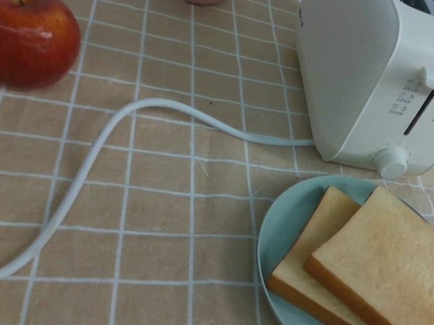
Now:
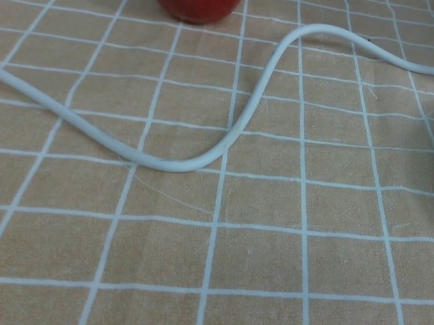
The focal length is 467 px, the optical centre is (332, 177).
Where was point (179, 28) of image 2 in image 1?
[1, 95]
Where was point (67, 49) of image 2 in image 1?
out of view
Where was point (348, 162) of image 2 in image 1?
[166, 254]
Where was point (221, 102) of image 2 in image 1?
[39, 191]
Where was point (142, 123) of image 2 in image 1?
out of view
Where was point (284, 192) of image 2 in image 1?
[94, 296]
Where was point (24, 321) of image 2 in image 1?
out of view
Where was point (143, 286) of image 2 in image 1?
out of view
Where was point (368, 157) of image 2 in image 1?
[187, 247]
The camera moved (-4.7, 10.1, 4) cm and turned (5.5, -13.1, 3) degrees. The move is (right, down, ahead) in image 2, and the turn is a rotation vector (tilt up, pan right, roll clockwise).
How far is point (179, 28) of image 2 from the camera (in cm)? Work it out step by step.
Same point in image 1: (1, 95)
Lens distortion: small
With the camera's turn undone = (1, 95) rotated by (-5.5, 13.1, -3) degrees = (141, 160)
Parallax in y = 160 − 28 = 132 px
Pixels from centre = 160 − 177 = -17 px
Depth = (focal length × move down − pixels from centre × move ahead) ÷ parallax = (467 × 10.1 − (-17) × 4) ÷ 132 = (4716.7 − (-68)) ÷ 132 = 4784.7 ÷ 132 = 36.2 cm
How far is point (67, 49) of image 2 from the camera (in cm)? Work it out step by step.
Same point in image 1: out of view, so can't triangulate
Depth by eye ≈ 31.5 cm
